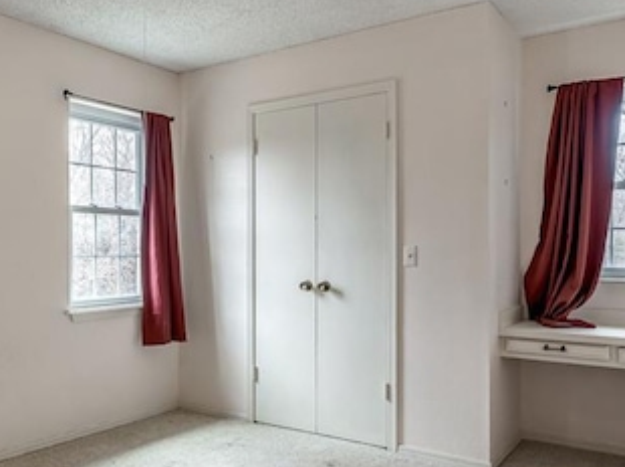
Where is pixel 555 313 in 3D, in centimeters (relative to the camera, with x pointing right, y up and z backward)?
(143, -49, -414)

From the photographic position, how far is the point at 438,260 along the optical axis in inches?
154

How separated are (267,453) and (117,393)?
1.19m

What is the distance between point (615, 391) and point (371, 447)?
58.8 inches

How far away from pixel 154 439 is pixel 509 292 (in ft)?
7.86

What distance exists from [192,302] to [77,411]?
123 cm

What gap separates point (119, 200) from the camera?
4382mm

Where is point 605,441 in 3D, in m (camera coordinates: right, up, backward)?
(1.74, -1.27, -4.16)

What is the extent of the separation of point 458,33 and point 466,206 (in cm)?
100

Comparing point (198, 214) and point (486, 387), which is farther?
point (198, 214)

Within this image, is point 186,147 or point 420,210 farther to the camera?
point 186,147

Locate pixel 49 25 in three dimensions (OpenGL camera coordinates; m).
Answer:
(-1.61, 1.27, -3.76)

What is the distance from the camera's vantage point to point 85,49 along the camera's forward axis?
4104mm

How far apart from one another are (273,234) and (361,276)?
2.36 ft

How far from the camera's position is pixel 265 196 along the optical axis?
14.8ft

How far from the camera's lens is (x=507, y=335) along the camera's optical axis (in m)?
3.90

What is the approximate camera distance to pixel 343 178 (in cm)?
423

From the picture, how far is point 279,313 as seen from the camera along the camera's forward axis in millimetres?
4444

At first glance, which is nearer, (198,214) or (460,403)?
(460,403)

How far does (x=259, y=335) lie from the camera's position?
4.52 metres

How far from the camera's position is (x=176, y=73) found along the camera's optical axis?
4.89 meters
